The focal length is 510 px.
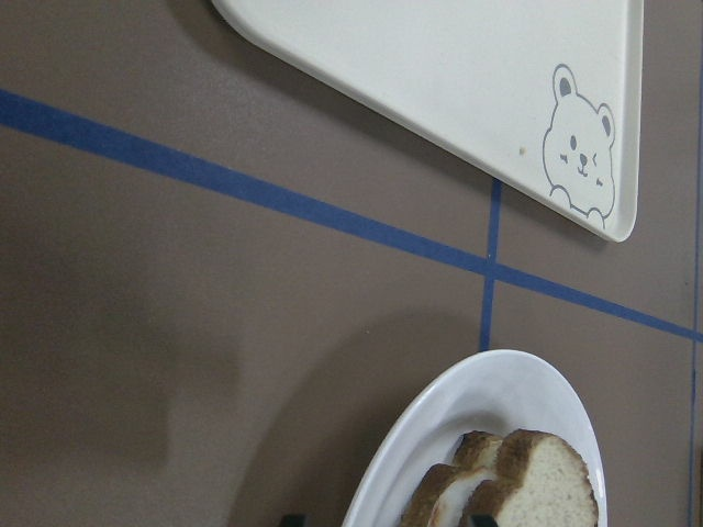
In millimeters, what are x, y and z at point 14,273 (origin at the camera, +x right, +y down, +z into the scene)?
(-95, 2, 143)

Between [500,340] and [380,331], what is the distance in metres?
0.100

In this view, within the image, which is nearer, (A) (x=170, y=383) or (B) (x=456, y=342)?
(A) (x=170, y=383)

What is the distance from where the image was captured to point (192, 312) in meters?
0.177

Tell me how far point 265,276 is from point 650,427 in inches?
16.66

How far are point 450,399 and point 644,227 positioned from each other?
335 mm

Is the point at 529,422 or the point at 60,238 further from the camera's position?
the point at 529,422

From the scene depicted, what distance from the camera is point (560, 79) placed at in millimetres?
357

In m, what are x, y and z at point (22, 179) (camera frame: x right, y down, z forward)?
(-0.094, -0.025, 0.145)

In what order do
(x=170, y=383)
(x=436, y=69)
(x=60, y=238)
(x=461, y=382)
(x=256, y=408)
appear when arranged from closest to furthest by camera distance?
(x=60, y=238) → (x=170, y=383) → (x=256, y=408) → (x=461, y=382) → (x=436, y=69)

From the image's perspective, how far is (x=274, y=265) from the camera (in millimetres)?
200

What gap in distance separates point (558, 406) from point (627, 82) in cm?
30.0

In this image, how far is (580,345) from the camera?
371 mm

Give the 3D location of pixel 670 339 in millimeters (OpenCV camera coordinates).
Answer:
(312, 72, 499)

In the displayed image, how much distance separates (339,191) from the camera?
223 mm

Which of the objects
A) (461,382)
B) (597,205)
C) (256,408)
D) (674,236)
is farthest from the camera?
(674,236)

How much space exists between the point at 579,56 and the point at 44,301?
38.3 centimetres

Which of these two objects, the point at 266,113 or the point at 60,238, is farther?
the point at 266,113

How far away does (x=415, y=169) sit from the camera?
0.842 ft

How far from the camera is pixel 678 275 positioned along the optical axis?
0.518 metres

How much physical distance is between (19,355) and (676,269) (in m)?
0.560

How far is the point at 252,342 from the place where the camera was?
0.192 m

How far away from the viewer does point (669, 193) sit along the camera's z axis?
0.506 metres
